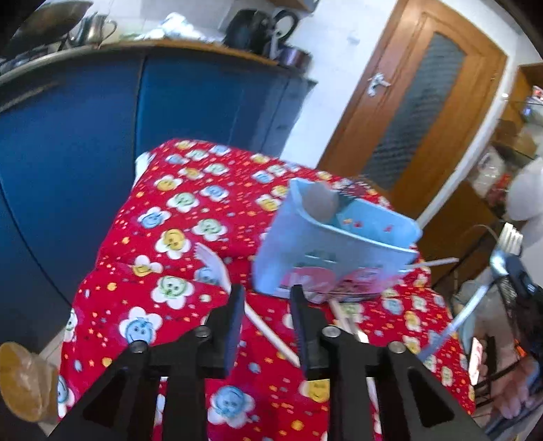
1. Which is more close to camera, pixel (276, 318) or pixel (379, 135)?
pixel (276, 318)
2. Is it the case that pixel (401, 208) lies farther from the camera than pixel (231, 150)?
yes
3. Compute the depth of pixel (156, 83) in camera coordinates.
40.7 centimeters
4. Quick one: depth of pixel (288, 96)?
110.7 centimeters
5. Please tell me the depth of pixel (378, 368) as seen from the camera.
5.7 centimeters
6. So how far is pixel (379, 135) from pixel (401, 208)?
55.2 centimeters
